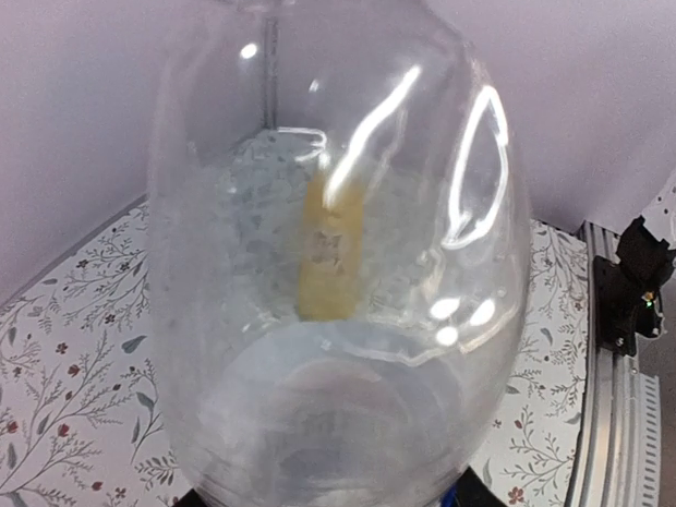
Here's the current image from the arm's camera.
> Is pixel (638, 203) nearer to the camera than pixel (87, 38), or the other way round? Format: JSON
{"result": "pixel (87, 38)"}
> Camera-to-pixel (135, 62) range (m)? Format: JSON
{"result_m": 0.469}
> Quick check: how far is pixel (596, 409) from pixel (638, 203) (m)? Format: JSON
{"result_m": 0.452}
> Is pixel (134, 215) further away from the camera than pixel (596, 409)? Format: JSON
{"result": true}
> In this photo, does pixel (101, 441) lie less than 0.6 m from the point the shot was taken from? Format: JSON
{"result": true}
> Estimate the true distance between pixel (135, 62) and pixel (490, 373). I need it in m. Format: JSON
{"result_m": 0.659}
> What's the camera depth reading for pixel (490, 373) (m)? Format: JSON
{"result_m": 0.386}
